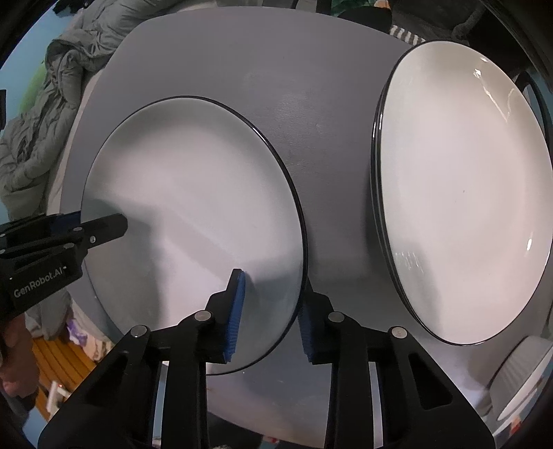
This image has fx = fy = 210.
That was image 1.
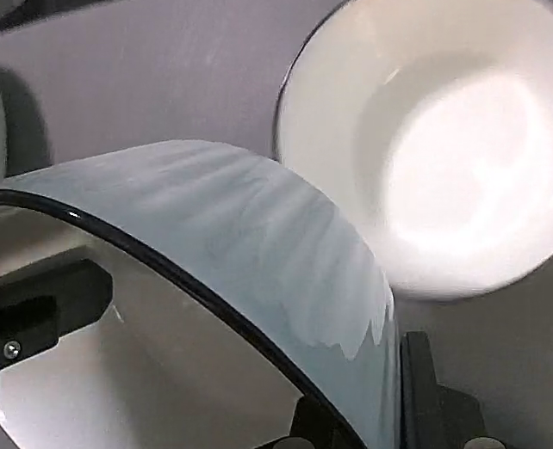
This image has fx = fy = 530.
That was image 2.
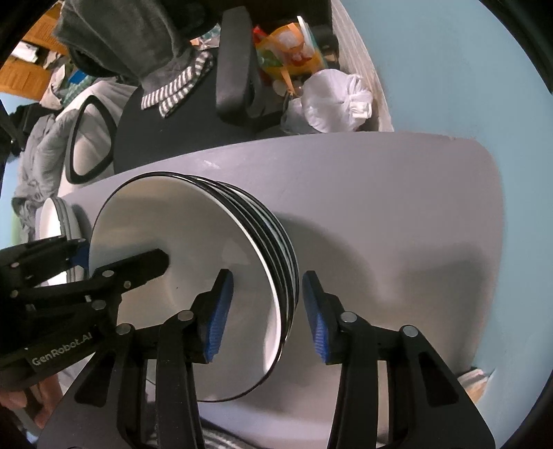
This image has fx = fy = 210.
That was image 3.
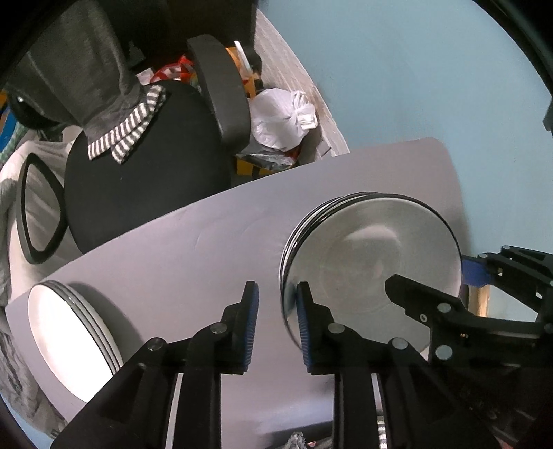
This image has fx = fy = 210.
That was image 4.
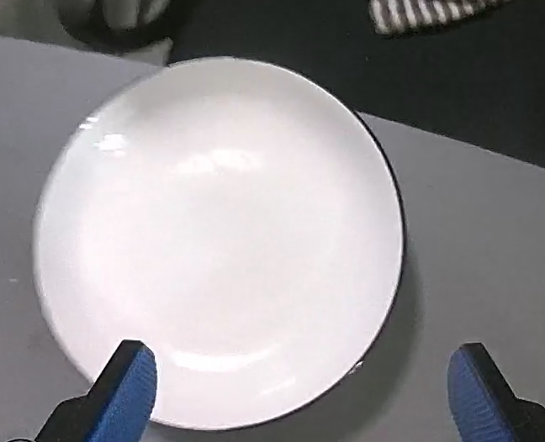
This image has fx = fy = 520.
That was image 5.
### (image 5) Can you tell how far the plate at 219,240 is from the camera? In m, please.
0.260

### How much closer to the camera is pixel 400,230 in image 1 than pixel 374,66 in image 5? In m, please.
0.461

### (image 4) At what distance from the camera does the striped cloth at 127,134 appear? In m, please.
0.369

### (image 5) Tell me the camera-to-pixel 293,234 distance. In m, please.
0.254

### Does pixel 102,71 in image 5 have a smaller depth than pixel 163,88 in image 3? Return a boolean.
true

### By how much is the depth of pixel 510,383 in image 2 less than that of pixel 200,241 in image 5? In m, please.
0.059

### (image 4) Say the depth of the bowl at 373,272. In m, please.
0.147

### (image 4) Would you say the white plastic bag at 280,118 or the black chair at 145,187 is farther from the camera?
white plastic bag

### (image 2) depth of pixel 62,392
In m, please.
0.142

